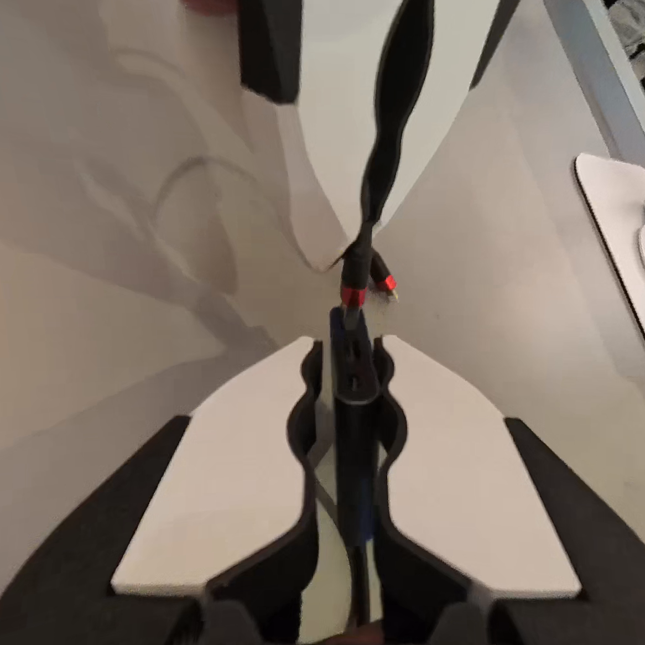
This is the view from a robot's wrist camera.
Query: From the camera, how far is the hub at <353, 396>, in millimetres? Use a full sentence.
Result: The hub at <353, 396> sits 103 mm from the camera.
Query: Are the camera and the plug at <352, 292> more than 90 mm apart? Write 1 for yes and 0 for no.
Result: 1
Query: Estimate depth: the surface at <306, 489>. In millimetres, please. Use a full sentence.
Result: The depth of the surface at <306, 489> is 74 mm.
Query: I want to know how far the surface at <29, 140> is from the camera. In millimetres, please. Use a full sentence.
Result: Measured from the camera, the surface at <29, 140> is 168 mm away.
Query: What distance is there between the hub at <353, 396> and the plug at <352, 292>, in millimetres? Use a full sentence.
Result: In the real scene, the hub at <353, 396> and the plug at <352, 292> are separated by 39 mm, point to point.
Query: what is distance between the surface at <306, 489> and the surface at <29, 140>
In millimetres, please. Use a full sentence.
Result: A string stretched from the surface at <306, 489> to the surface at <29, 140> would measure 161 mm.
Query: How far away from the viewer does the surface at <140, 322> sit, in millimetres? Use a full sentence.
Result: The image puts the surface at <140, 322> at a depth of 159 mm.
